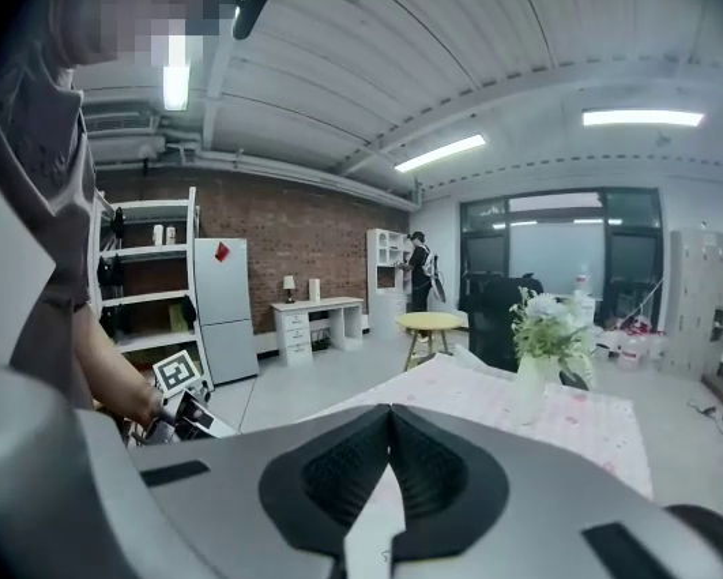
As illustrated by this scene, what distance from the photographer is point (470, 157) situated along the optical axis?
2565 millimetres

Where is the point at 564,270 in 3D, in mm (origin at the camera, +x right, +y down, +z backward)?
(3136, -366, -2317)

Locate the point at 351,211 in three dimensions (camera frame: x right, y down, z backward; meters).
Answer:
(-0.186, -1.378, -3.582)

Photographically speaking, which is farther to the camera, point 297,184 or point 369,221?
point 369,221

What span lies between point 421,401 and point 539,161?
3.77 metres

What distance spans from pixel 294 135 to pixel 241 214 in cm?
120.6

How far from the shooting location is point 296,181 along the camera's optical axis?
2.93 meters

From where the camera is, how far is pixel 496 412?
1.336 ft

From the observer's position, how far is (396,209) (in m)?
4.22

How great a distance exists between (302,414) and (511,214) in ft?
13.68

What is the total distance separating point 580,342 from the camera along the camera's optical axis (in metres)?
0.24

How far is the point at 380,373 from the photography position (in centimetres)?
218.5

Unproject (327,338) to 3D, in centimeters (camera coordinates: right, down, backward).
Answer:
(-56.0, 78.7, -327.7)

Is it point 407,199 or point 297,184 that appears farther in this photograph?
point 407,199

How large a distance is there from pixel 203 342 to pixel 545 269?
15.447 feet

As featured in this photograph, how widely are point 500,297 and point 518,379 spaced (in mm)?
705

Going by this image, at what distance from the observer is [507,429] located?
33.8cm

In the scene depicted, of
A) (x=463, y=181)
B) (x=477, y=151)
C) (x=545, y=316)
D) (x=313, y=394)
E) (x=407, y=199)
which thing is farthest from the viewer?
(x=407, y=199)

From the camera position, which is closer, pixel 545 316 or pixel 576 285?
pixel 545 316

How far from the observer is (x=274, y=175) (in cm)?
253.4

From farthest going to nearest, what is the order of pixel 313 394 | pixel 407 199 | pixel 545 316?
pixel 407 199
pixel 313 394
pixel 545 316

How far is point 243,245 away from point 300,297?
1.28 metres

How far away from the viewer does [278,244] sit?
9.392 ft
